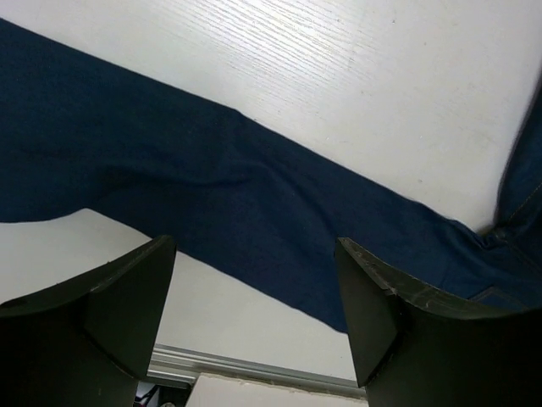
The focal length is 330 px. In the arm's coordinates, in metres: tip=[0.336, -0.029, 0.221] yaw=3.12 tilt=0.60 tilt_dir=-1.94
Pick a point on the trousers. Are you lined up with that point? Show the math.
Trousers: at (100, 137)
Going straight down, the gripper lands at: (215, 161)
Offset right in the image ~ -0.108 m
Offset up in the image ~ 0.028 m
Image right, in the arm's axes = (cos(yaw), sin(yaw)) = (cos(3.12), sin(3.12)) = (-1.000, 0.022)
Image up, in the arm's axes = (-sin(yaw), cos(yaw)) = (-0.022, -1.000)
Move = offset right * image right + offset up * image up = -0.108 * (-1.000, 0.022) + 0.028 * (-0.022, -1.000) = (0.107, -0.030) m
Goal = tip + move = (0.336, -0.029) + (0.107, -0.030) = (0.443, -0.059) m
Distance to move = sqrt(0.107**2 + (-0.030)**2) = 0.111 m
Lined up (within 0.02 m)? 0.111 >= 0.02, so no
